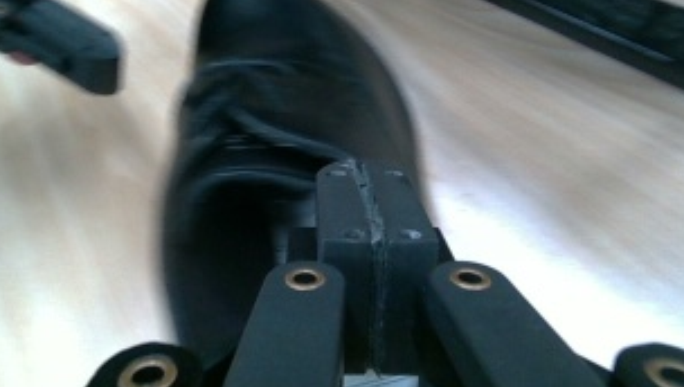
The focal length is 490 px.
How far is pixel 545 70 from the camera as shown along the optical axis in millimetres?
233

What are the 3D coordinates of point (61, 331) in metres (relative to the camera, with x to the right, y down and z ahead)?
(-0.154, 0.076, 0.263)

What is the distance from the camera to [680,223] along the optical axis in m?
0.189

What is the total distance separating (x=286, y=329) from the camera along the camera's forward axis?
6.2cm

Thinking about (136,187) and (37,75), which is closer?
(136,187)

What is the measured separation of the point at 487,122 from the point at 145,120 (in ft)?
0.695

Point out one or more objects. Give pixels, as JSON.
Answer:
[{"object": "shoe", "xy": [282, 131]}]

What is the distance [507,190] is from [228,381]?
184 millimetres

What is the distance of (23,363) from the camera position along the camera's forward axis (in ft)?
0.861

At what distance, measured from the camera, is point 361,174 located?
112 millimetres

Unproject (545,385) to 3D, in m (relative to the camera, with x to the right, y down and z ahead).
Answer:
(0.021, 0.020, 0.053)

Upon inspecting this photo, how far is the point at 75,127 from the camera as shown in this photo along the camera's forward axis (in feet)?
1.089

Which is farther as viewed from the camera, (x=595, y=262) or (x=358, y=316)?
(x=595, y=262)

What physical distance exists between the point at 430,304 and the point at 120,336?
0.225 meters

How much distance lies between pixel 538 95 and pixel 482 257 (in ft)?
0.269

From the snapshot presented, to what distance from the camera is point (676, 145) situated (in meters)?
0.201

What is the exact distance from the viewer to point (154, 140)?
0.300 meters

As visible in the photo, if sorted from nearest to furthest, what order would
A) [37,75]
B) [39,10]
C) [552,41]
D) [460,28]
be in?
[39,10]
[552,41]
[460,28]
[37,75]
